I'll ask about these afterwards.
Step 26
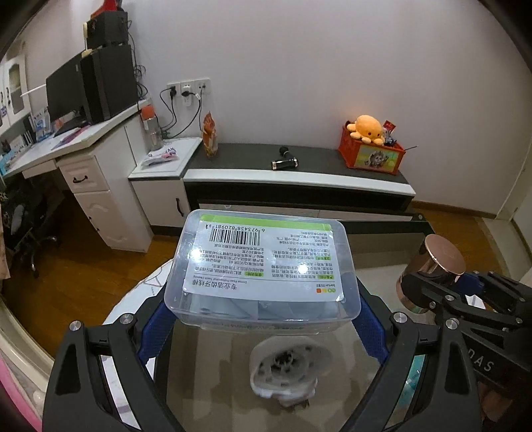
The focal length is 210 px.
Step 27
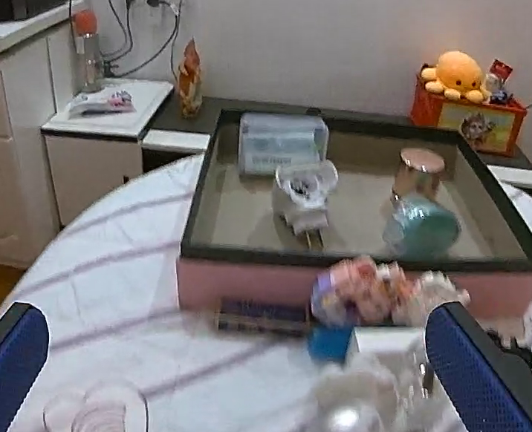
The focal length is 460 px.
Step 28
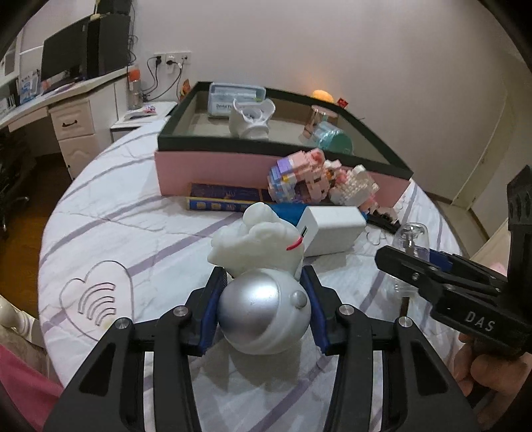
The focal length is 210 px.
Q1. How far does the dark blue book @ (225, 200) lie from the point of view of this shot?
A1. 16.8 cm.

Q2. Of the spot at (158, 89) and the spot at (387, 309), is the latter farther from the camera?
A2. No.

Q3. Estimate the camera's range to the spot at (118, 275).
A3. 11.1 cm.

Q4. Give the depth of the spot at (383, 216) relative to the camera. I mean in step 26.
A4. 94.1 cm.

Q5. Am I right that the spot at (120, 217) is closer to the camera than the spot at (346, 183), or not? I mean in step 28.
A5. Yes.

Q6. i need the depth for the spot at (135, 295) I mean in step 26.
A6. 18.4 cm.

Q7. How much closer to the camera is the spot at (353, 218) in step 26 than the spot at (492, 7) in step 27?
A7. 29.7 cm.

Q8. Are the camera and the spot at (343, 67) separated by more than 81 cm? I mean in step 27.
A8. Yes.

